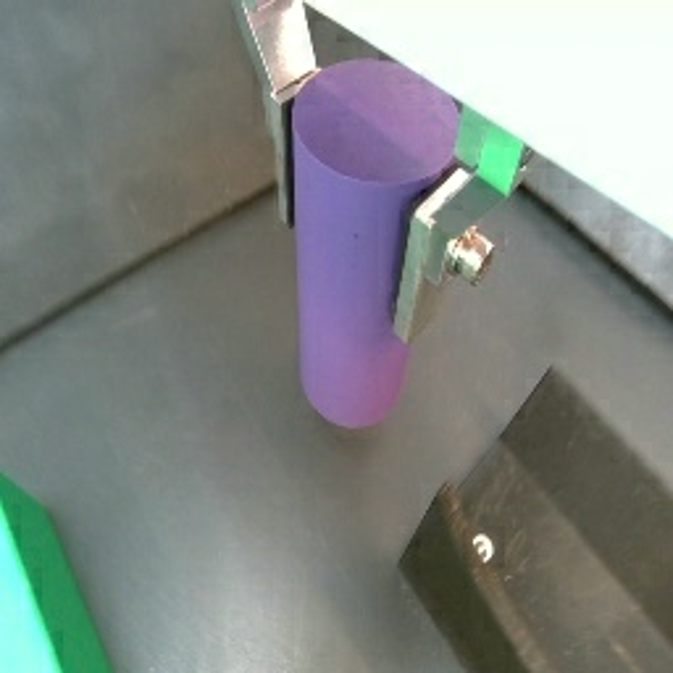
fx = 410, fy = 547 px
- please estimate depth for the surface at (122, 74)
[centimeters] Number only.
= 25.5
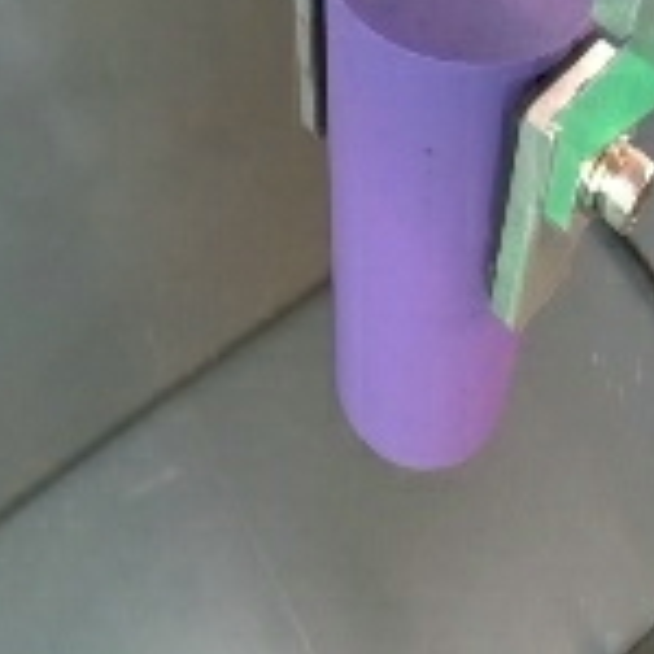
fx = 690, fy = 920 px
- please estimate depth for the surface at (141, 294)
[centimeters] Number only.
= 34.3
